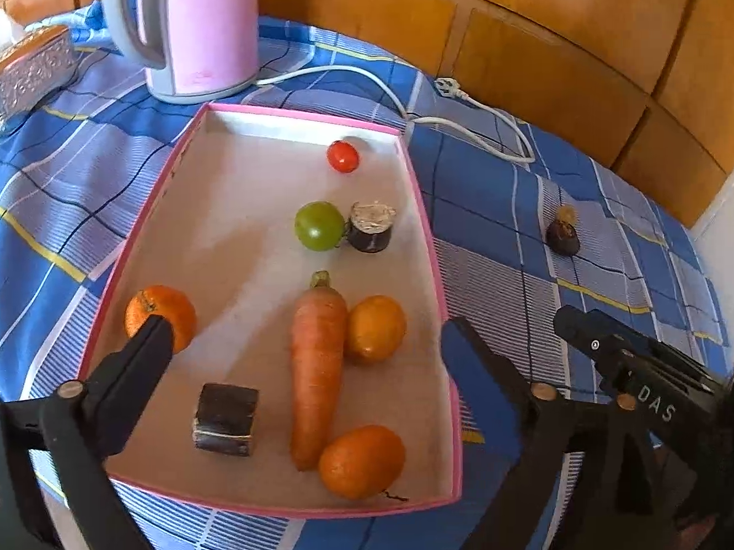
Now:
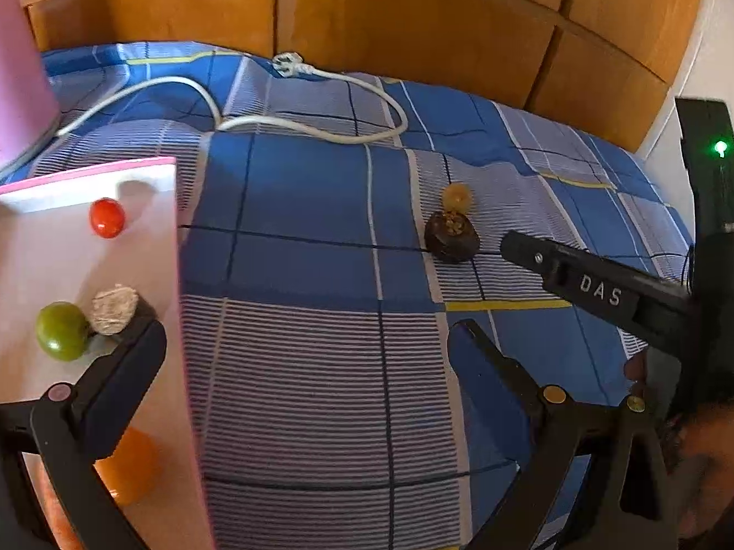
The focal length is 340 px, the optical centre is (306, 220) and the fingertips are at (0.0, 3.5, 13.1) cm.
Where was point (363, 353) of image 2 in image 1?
[513, 293]
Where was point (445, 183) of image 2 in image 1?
[558, 204]
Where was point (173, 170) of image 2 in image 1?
[396, 139]
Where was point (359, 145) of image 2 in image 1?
[508, 161]
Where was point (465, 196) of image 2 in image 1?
[573, 215]
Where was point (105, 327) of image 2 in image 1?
[367, 227]
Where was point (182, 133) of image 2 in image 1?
[390, 114]
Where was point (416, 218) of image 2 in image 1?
[540, 221]
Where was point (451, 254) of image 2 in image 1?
[564, 248]
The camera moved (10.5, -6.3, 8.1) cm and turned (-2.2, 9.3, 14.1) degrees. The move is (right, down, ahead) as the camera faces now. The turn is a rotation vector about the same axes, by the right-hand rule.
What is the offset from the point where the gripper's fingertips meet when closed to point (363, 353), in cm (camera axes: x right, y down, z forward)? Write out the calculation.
In image 1: (513, 293)
Lens distortion: large, but it has little effect on this depth
With the camera's turn undone = (513, 293) rotated by (2.2, -9.3, -14.1) degrees = (452, 233)
Parallax in y = 233 - 353 = -120 px
Pixels from centre = 233 - 220 = 13 px
Depth = (focal length × move down - pixels from centre × move ahead) / parallax = (340 × (-6.3) - 13 × 8.1) / (-120) = (-2142 - 105.3) / (-120) = -2247.3 / (-120) = 18.7 cm
Right of the camera ≈ 3.3 cm
Down from the camera ≈ 7.8 cm
Offset = (right, down, depth) - fingertips = (3.3, 7.8, 18.7) - (0.0, 3.5, 13.1) = (3.3, 4.3, 5.6) cm
Between the fingers? no
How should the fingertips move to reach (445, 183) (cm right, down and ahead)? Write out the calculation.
In image 1: (558, 204)
Lens distortion: too large to triangulate
Estimated depth ≈ 27.6 cm
Right of the camera ≈ 12.1 cm
Down from the camera ≈ -3.2 cm
Offset = (right, down, depth) - fingertips = (12.1, -3.2, 27.6) - (0.0, 3.5, 13.1) = (12.1, -6.7, 14.5) cm
Between the fingers? no
